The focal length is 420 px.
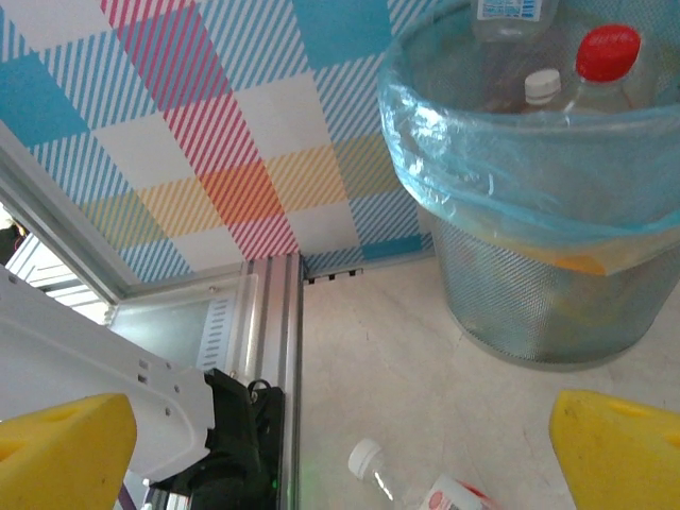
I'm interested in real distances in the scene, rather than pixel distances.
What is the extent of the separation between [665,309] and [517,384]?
0.175 m

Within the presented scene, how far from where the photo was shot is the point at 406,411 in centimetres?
41.7

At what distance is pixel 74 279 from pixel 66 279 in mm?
20

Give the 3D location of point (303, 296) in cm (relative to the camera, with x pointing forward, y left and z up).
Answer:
(56.9, 4.3, -5.5)

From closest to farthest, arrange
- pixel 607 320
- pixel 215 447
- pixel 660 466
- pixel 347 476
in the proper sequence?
pixel 660 466
pixel 215 447
pixel 607 320
pixel 347 476

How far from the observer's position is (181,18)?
395mm

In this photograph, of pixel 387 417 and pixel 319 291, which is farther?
pixel 319 291

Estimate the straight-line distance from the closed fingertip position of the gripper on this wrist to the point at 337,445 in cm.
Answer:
35.2

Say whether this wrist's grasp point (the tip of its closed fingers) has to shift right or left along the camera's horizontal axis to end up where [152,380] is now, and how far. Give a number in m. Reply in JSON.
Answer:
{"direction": "left", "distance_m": 0.115}

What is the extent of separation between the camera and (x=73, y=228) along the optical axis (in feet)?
1.842

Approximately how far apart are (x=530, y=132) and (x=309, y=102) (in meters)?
0.287

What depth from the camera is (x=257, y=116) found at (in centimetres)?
46.7

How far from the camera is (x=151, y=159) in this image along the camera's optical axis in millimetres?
501

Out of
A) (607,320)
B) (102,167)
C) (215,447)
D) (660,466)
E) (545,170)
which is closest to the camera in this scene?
(660,466)

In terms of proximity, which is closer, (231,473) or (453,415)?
(231,473)

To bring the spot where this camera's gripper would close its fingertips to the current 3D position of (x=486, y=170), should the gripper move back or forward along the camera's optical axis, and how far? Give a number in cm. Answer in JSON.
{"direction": "forward", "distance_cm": 16.2}

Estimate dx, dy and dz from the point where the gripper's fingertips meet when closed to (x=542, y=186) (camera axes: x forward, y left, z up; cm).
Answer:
(14.9, -11.9, 7.6)

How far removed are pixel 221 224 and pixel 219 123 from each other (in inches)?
6.01

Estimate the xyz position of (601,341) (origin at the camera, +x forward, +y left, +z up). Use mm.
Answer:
(363, -234, -75)

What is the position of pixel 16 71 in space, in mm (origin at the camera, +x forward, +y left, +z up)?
(423, 326, 189)

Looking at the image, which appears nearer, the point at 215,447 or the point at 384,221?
the point at 215,447

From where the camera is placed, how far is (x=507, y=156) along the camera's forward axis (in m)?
0.242

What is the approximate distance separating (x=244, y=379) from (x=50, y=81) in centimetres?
38.3

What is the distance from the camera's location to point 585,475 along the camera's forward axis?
0.082 meters

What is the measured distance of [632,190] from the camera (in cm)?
22.7

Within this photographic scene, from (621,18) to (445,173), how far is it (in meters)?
0.251

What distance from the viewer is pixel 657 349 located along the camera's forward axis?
0.399 m
